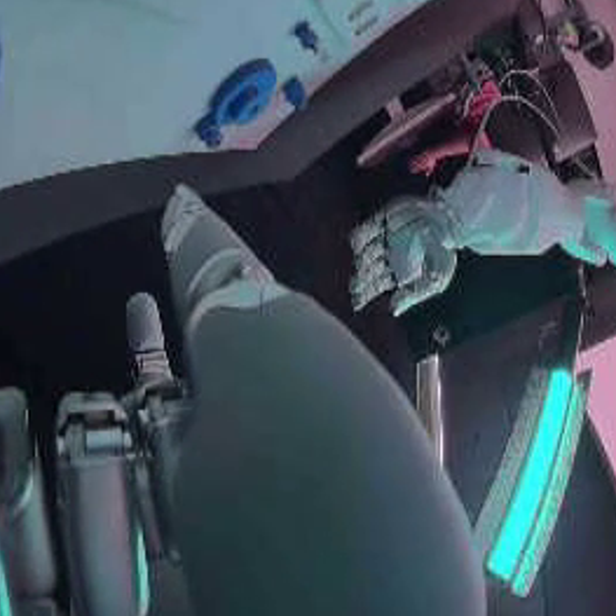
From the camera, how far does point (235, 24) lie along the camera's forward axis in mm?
171

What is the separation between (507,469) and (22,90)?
715 millimetres

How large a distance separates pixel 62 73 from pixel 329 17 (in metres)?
0.193

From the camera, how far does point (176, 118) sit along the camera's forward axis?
22.3cm

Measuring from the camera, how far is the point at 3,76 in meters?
0.077

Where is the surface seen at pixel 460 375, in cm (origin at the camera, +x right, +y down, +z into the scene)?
(132.6, 42.4, 259.9)

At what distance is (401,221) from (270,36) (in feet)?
0.855

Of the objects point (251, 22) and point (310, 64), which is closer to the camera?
point (251, 22)

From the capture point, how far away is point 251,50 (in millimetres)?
209

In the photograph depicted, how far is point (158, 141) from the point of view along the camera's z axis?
233 millimetres

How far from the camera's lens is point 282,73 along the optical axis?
0.274m

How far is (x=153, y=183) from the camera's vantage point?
302 mm

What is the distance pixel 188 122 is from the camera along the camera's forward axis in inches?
9.47

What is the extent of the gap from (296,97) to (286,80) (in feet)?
0.053

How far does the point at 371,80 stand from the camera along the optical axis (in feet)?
1.502

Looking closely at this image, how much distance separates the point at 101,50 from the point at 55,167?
8.1 centimetres

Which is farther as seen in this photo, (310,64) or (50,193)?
(310,64)

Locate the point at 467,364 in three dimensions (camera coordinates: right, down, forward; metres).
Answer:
(1.415, 0.351, 2.651)

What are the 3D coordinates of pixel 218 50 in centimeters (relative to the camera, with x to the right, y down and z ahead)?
(-5.1, -14.0, 18.3)

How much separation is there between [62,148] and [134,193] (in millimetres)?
147
